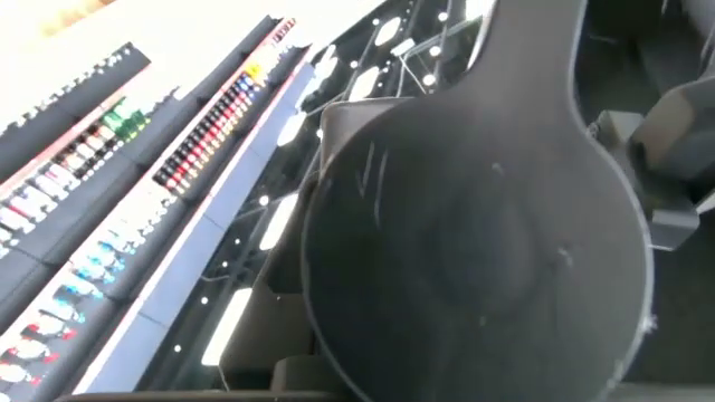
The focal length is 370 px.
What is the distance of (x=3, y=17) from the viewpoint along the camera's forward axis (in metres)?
0.57
